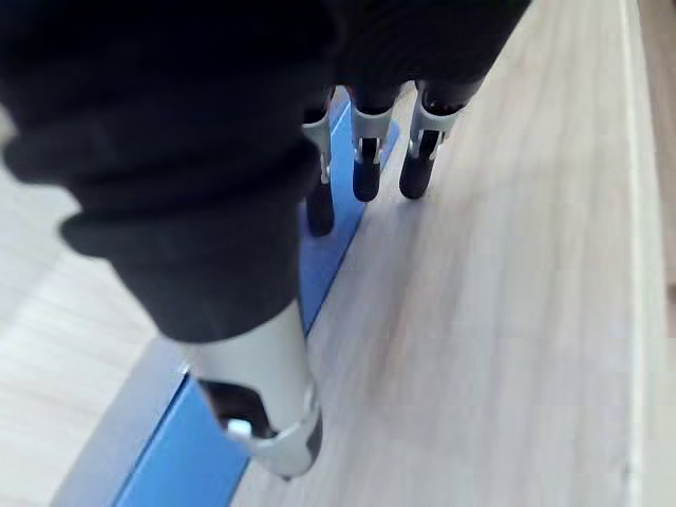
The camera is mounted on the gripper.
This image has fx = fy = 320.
real distance the spot at (x=555, y=407) to the spot at (x=520, y=355) ... 1.5 cm
measured depth of the flat blue folder @ (x=177, y=447) ... 11.6 cm
estimated depth of the spot at (x=307, y=254) ... 16.0 cm
